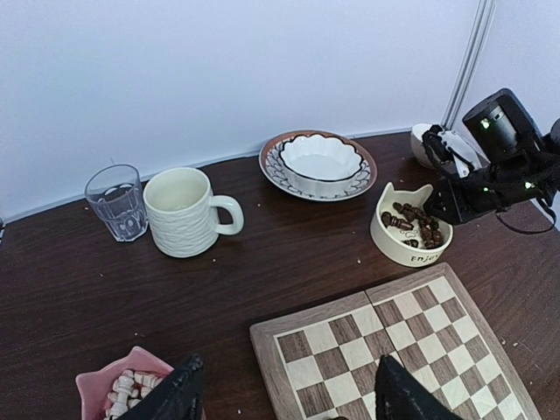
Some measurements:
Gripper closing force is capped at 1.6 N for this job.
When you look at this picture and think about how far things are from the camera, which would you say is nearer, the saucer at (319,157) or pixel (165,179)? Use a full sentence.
In the comparison between the saucer at (319,157) and pixel (165,179), the closer to the camera is pixel (165,179).
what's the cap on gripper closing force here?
1.6 N
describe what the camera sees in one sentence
A dark wooden table with a glass, a white mug, a white dish on a brown-rimmed plate, a checkered board, and bowls holding small dark and white pieces, with a black gripper at the right reaching into one of the bowls.
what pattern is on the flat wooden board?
light and dark checkered squares
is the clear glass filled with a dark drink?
No, the clear glass looks empty.
